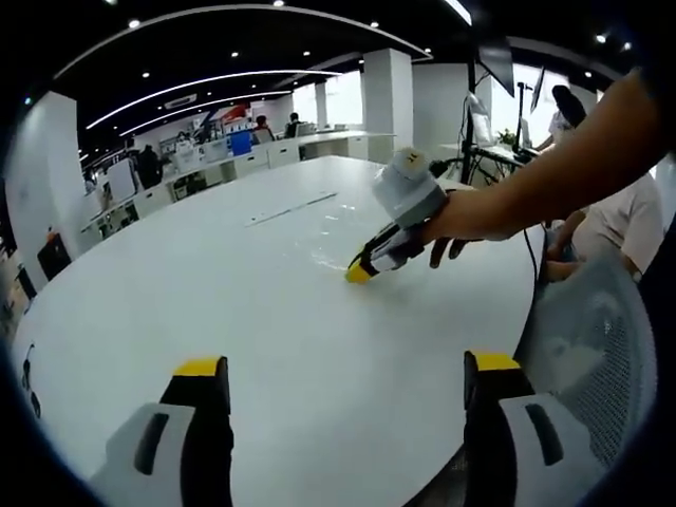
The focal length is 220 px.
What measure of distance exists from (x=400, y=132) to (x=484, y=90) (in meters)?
2.112

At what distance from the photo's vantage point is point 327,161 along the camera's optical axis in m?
1.233

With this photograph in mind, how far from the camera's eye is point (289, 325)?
275mm

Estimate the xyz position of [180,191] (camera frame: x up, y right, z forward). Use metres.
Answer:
(1.277, -3.265, 3.418)

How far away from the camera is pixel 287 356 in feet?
0.774

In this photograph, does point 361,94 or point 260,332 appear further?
point 361,94

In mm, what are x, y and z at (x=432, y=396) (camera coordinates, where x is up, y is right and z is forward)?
(-143, 89, 183)

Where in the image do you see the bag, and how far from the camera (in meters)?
[317,245], 0.438 meters

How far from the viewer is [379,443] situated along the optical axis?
149mm

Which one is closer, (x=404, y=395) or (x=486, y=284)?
(x=404, y=395)

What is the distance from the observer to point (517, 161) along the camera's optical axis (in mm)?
614

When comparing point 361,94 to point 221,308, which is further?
point 361,94

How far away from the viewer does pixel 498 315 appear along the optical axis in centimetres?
25.9

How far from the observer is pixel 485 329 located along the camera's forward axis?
24.4cm

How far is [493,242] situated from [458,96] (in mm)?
4798

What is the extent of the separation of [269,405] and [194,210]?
0.785m

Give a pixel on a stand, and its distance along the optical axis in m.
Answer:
(470, 106), 0.726 m

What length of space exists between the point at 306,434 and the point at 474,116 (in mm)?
1187

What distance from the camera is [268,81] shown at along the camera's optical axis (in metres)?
5.068
